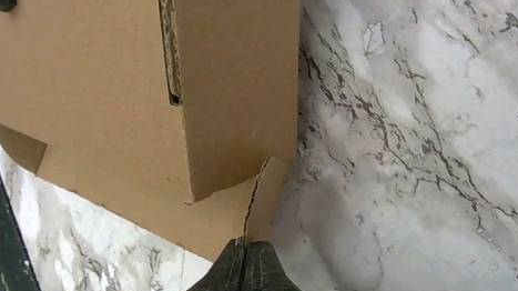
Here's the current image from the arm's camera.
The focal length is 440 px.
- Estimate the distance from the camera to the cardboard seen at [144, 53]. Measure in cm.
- Close to 12.1cm.
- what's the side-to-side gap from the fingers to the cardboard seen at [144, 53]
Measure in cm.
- Estimate: 2.7cm left.
